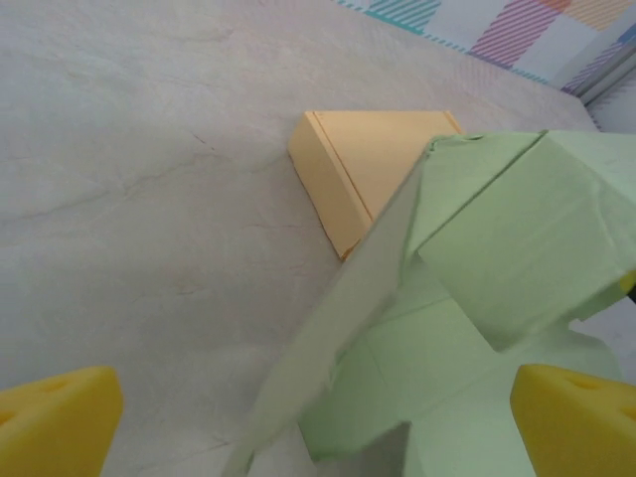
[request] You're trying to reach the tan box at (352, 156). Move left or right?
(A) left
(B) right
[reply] (B) right
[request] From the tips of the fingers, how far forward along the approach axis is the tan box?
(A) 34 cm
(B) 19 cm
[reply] (B) 19 cm
